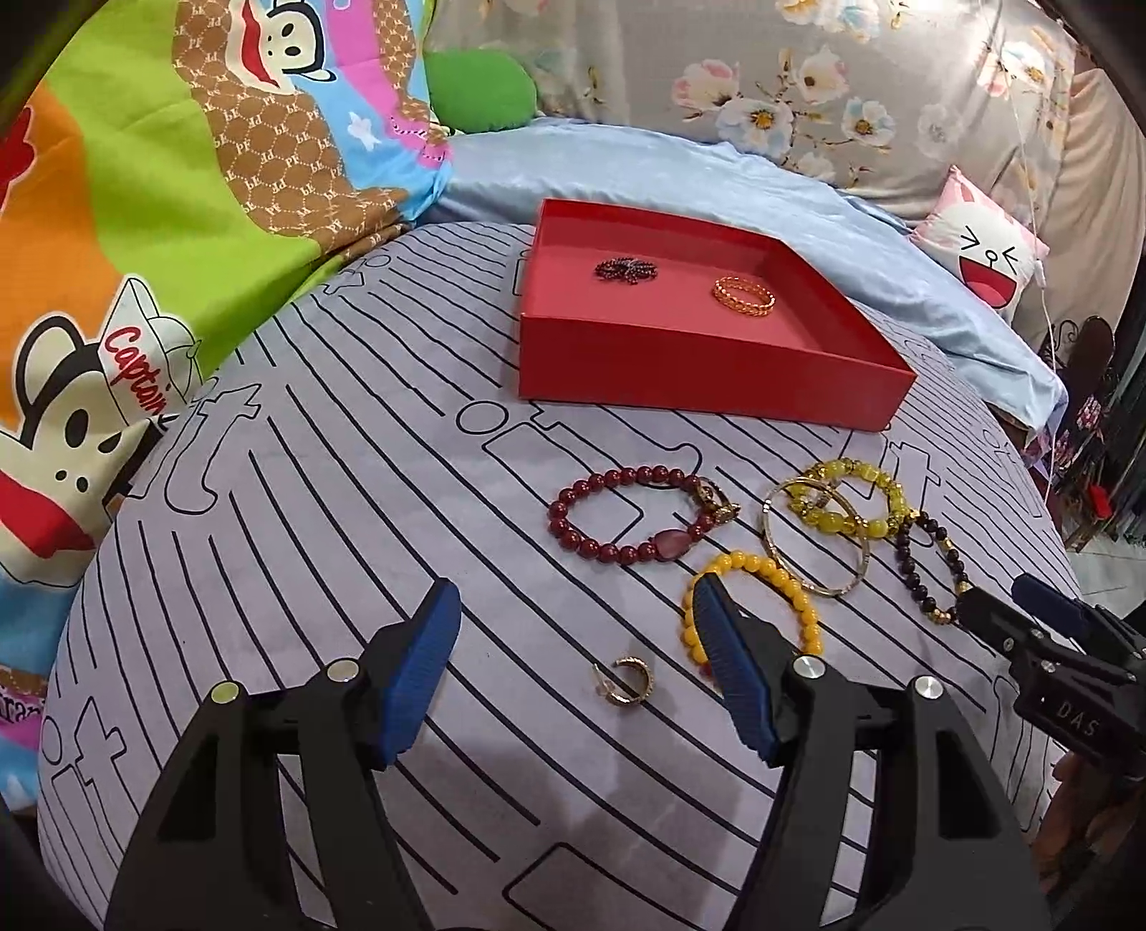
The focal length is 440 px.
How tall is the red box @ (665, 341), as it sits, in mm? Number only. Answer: 52
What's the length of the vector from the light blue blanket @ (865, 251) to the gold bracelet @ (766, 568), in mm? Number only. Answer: 645
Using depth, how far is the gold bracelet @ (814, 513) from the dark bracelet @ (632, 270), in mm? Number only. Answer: 250
